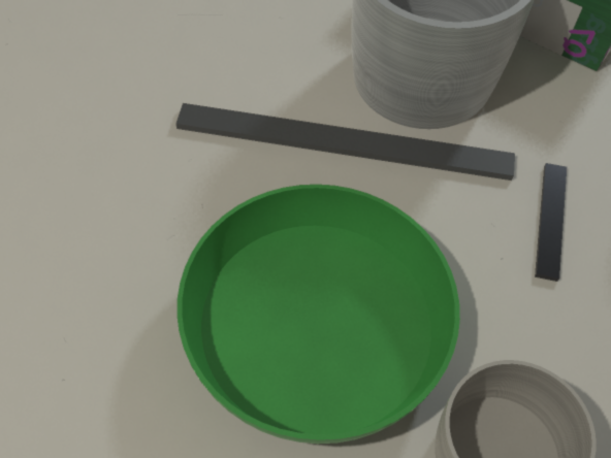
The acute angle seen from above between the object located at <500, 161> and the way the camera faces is 82 deg.
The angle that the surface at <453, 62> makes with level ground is 88 deg.
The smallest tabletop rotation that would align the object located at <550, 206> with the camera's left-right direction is 77 deg.
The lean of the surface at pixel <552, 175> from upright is 90 deg.
